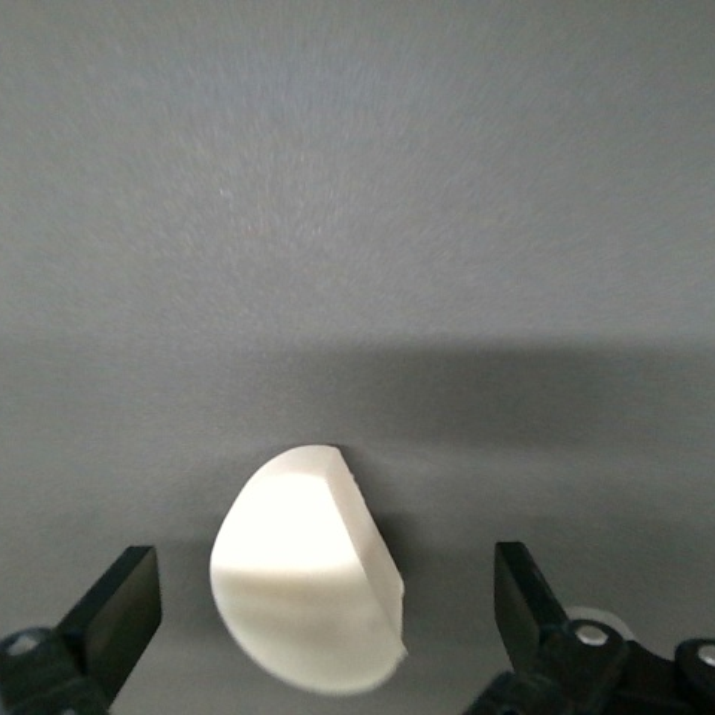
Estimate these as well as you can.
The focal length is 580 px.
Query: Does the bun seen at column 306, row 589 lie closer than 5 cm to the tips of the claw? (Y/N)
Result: Y
